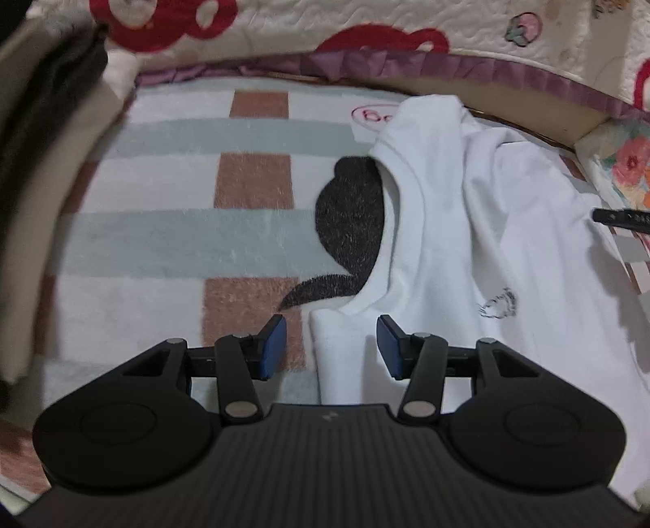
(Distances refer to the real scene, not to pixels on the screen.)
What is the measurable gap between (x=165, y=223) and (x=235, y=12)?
287 mm

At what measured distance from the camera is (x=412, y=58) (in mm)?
366

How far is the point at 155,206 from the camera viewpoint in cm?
22.9

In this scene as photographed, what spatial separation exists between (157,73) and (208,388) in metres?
0.412

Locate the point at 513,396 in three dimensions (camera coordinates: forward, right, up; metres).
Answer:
(0.058, 0.045, -0.036)

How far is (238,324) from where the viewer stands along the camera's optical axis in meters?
0.196

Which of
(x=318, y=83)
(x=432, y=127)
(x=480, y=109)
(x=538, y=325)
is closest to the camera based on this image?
(x=538, y=325)

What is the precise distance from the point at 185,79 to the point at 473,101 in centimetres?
45.8

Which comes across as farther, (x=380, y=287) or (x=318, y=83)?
(x=318, y=83)

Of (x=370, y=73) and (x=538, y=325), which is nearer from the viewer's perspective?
(x=538, y=325)

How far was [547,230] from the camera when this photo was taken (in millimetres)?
305

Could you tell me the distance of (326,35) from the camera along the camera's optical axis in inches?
13.09

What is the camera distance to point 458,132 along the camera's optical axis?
0.278 m

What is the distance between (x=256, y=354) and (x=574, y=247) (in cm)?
41.1

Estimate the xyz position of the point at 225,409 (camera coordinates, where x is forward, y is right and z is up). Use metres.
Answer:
(0.061, -0.024, -0.037)

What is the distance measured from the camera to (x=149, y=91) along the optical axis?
0.314 m

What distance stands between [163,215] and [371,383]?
207mm

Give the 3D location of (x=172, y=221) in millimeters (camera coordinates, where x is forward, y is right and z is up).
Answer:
(226, -128, 25)

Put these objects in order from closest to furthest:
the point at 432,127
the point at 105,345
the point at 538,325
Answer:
the point at 105,345 < the point at 538,325 < the point at 432,127

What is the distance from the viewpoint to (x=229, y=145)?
0.282 meters

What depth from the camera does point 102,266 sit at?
19.1 cm

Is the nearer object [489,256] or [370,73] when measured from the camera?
[489,256]

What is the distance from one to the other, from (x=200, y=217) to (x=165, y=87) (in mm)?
244
